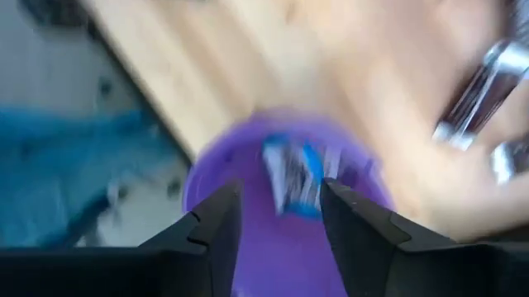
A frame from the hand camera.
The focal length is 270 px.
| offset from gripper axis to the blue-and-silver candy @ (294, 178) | right 20 mm, down 66 mm |
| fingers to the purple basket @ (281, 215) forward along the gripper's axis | 135 mm |
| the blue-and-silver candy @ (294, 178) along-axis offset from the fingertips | 142 mm |
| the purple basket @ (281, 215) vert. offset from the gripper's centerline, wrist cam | down 105 mm |
